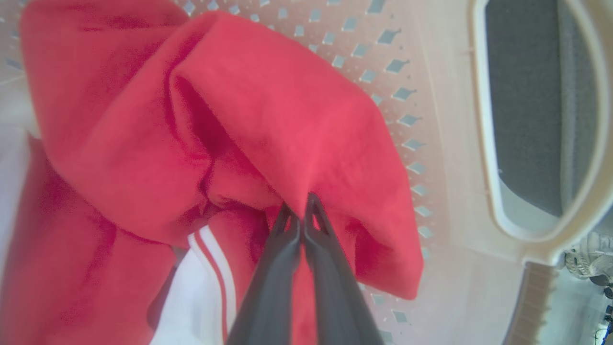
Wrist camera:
Seen from the camera, the point at column 556, row 126 lies at a depth of 7.2 inches.
Of the point at column 510, row 143 and the point at column 513, row 61, the camera is closer to the point at column 513, row 61.
How much farther the point at column 527, row 165 is than the point at column 569, row 151 from the camera: 1.3 inches.
In this photo, of the point at column 557, row 53 and the point at column 559, row 199, the more distant one is the point at column 559, row 199.
The direct distance between the point at column 510, row 143 and the point at column 513, row 61 works out to 3.0 inches.
